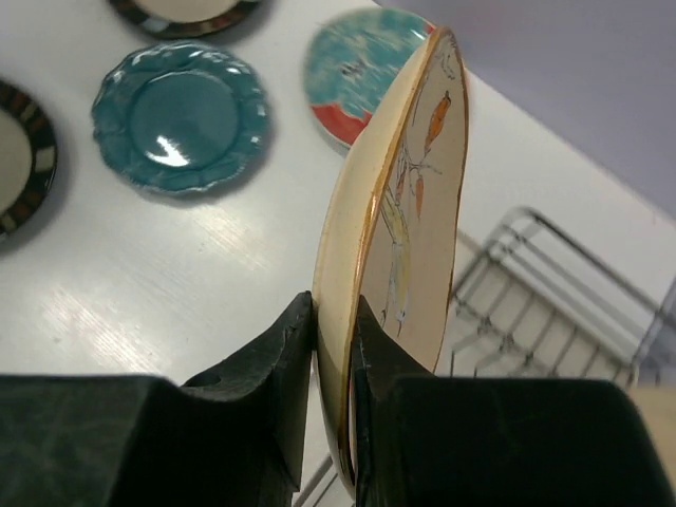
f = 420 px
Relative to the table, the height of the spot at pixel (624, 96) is 104 millimetres.
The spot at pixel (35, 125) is 18 millimetres above the table.
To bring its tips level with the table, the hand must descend 335 millimetres.
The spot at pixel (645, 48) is 157 millimetres above the table.
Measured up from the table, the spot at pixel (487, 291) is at 29 millimetres.
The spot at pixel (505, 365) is 26 millimetres above the table.
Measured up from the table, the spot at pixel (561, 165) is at 0 millimetres.
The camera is 485 millimetres above the table.
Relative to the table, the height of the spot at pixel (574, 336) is 32 millimetres.
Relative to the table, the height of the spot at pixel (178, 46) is 22 millimetres.
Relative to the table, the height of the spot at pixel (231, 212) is 0 millimetres.
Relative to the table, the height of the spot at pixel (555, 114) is 24 millimetres.
